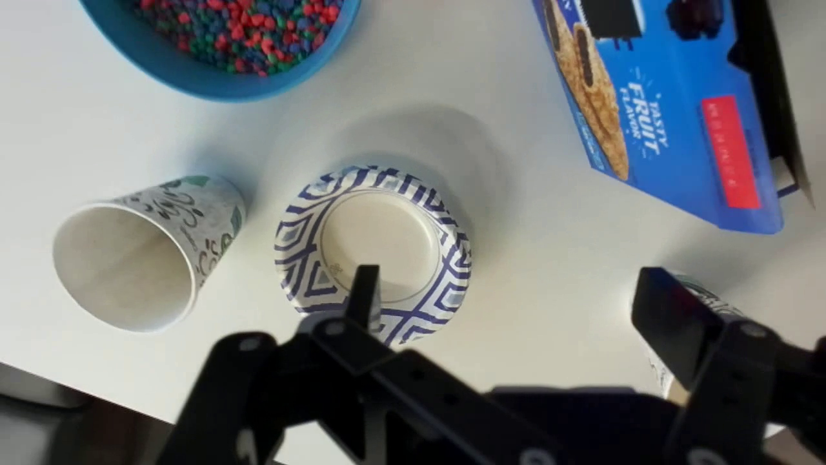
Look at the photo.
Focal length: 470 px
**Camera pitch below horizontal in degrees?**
67

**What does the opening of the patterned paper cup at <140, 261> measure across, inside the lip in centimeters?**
8.0

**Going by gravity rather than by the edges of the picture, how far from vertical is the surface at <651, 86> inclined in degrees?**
10

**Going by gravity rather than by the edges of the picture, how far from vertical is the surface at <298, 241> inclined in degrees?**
31

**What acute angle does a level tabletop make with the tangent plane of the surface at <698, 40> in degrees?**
56

